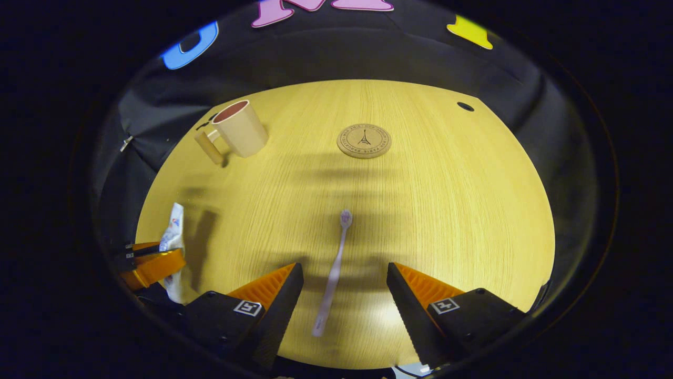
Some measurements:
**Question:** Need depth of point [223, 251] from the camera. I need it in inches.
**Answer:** ~7.6 inches

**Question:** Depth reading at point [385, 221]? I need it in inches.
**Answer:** ~7.7 inches

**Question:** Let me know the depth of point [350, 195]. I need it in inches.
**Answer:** ~8.6 inches

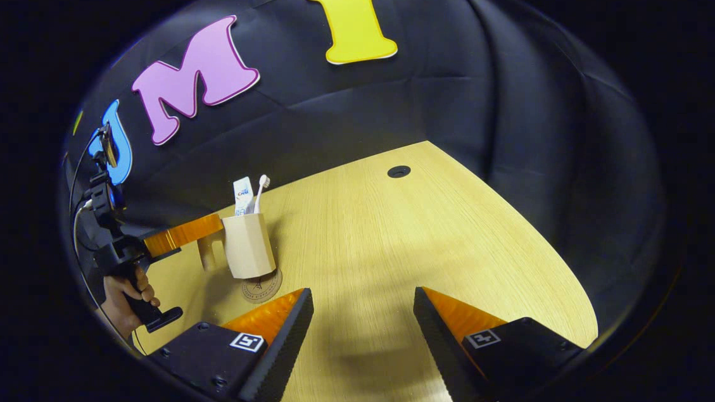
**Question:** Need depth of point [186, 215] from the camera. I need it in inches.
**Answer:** ~23.1 inches

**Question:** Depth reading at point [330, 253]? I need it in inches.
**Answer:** ~12.1 inches

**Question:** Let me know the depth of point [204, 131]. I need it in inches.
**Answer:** ~15.4 inches

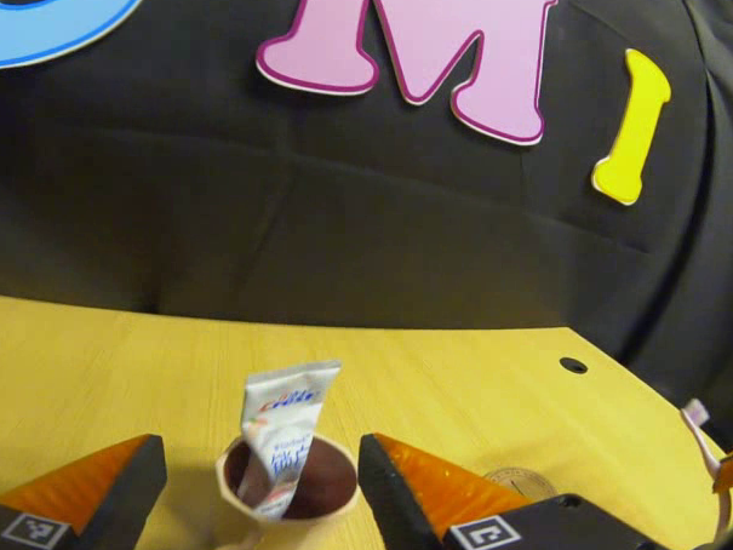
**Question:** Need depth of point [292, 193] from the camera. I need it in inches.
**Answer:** ~16.0 inches

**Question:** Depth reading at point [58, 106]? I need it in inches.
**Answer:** ~10.0 inches

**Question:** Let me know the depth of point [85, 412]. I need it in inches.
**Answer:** ~9.8 inches

